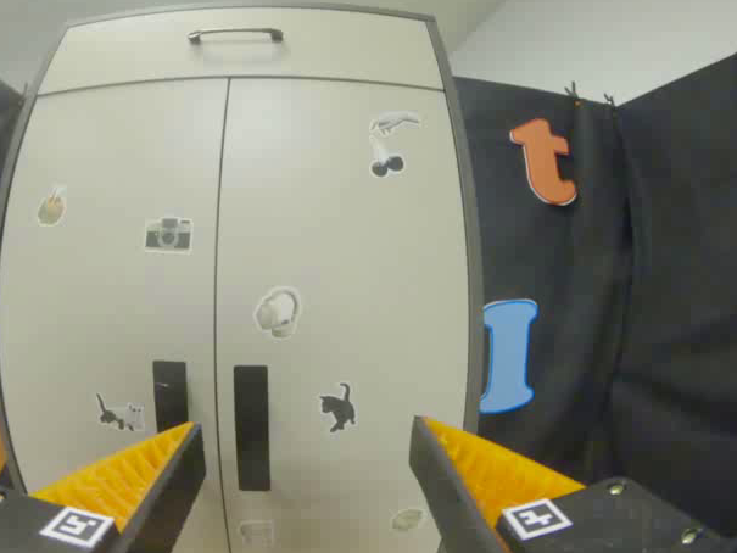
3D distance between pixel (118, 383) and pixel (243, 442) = 0.131 metres
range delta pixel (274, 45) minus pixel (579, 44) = -0.829 metres
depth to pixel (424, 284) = 0.376 metres
